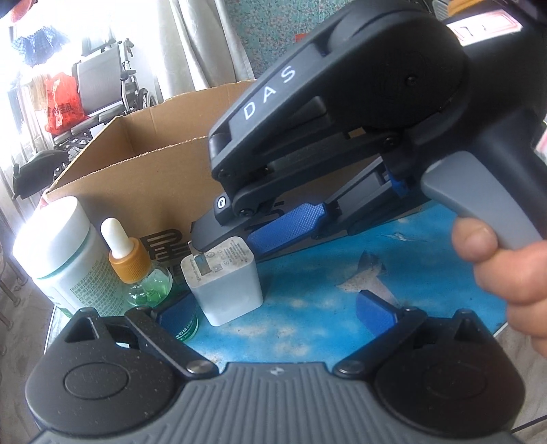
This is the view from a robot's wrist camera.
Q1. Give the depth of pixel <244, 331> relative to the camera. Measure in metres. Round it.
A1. 0.16

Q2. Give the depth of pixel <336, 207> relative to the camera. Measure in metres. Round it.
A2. 0.14

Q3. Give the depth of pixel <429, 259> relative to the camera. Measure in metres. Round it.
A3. 0.19

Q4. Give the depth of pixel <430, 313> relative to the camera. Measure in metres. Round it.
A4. 0.16

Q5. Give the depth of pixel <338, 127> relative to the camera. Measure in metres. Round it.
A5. 0.07

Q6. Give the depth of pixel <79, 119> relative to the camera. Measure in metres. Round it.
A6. 0.92

